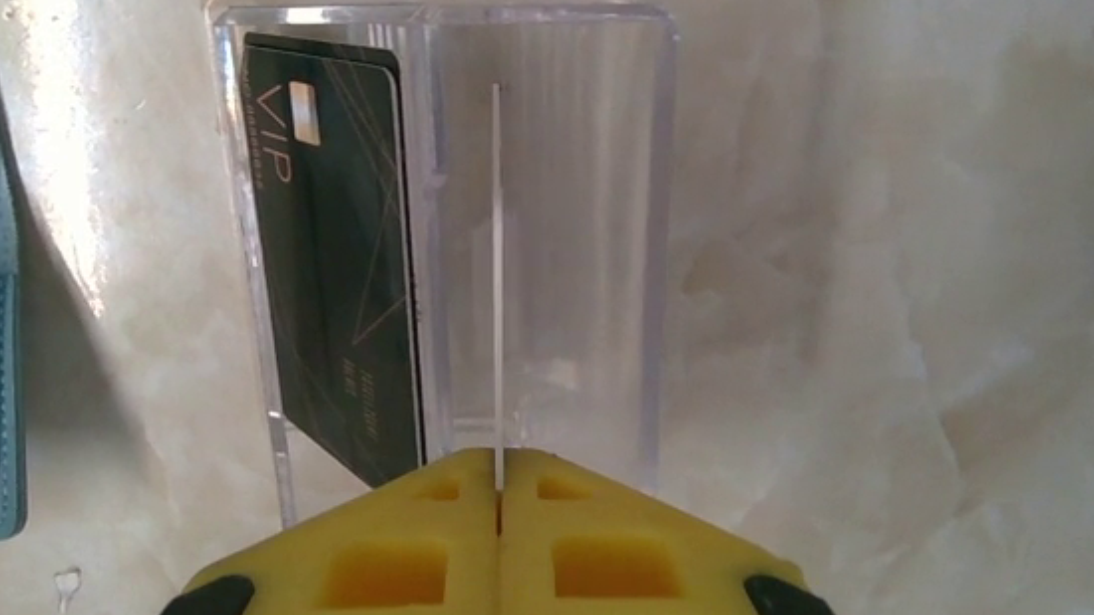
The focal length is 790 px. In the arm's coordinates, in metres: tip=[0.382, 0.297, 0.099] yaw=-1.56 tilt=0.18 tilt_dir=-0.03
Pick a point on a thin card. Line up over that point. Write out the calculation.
Thin card: at (323, 102)
Where the gripper would land: (495, 248)
Offset right in the picture ~ -0.030 m
Offset up in the picture ~ 0.039 m
Picture right, in the arm's axes = (cos(yaw), sin(yaw)) = (cos(-1.56), sin(-1.56)) = (0.011, -1.000)
Picture up, in the arm's axes = (-sin(yaw), cos(yaw)) = (1.000, 0.011)
Move = offset right * picture right + offset up * picture up = -0.030 * (0.011, -1.000) + 0.039 * (1.000, 0.011) = (0.039, 0.030) m
Goal = tip + move = (0.382, 0.297) + (0.039, 0.030) = (0.421, 0.327) m
Distance to move = sqrt(0.039**2 + 0.030**2) = 0.049 m
Lined up already (within 0.02 m)? 0.049 >= 0.02, so no
